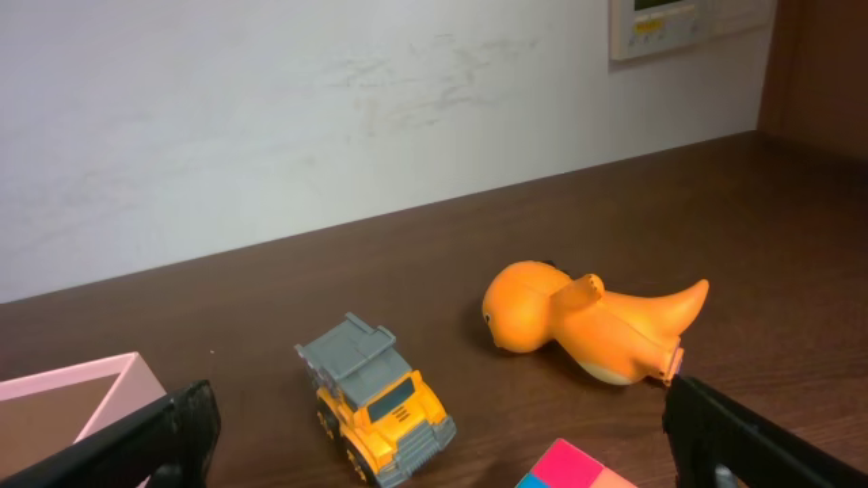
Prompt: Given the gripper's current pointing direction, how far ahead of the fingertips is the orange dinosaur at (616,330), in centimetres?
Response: 15.1 centimetres

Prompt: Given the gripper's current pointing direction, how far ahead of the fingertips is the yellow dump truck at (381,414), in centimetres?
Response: 11.9 centimetres

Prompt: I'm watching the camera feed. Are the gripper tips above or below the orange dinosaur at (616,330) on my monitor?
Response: Below

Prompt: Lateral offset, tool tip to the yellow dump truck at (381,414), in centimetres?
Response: Left 2.9 centimetres

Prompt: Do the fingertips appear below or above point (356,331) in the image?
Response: Below

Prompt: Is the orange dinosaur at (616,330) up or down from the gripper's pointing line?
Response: Down

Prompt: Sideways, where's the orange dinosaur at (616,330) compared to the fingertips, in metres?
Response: Right 0.113 metres

